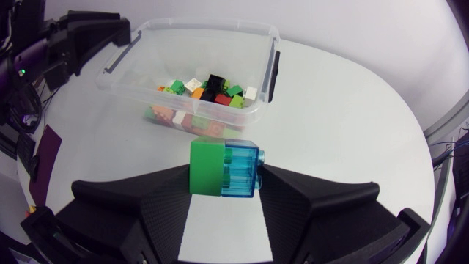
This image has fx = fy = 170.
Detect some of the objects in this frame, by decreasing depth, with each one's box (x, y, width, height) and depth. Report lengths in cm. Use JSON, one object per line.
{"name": "white toy brick", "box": [184, 78, 18, 17], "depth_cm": 38.2}
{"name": "lime green toy brick", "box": [171, 80, 14, 15], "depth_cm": 37.1}
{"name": "orange toy brick", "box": [191, 87, 13, 12], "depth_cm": 35.8}
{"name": "lime green toy brick", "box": [226, 85, 17, 12], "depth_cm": 35.6}
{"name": "white toy brick", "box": [244, 87, 13, 20], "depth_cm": 35.2}
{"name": "clear plastic storage bin", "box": [96, 18, 184, 120], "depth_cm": 34.9}
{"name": "orange toy brick", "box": [215, 94, 17, 12], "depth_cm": 34.7}
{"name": "lime green toy brick", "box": [229, 95, 15, 14], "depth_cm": 34.3}
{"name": "white toy brick", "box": [172, 111, 14, 20], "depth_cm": 32.9}
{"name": "lime green toy brick", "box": [192, 116, 18, 14], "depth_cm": 31.3}
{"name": "orange toy brick", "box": [152, 106, 22, 14], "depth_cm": 30.7}
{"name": "lime green toy brick", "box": [189, 136, 37, 60], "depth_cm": 11.0}

